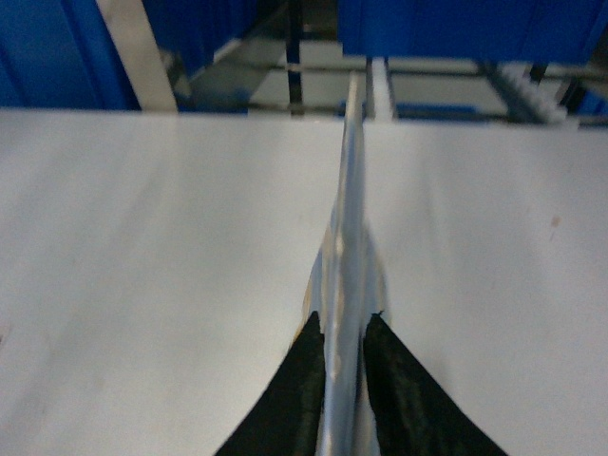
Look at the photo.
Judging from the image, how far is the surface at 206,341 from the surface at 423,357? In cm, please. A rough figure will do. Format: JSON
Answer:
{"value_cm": 12}
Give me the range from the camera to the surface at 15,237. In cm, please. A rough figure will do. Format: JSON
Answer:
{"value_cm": 28}
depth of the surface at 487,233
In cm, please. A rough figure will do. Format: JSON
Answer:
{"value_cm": 26}
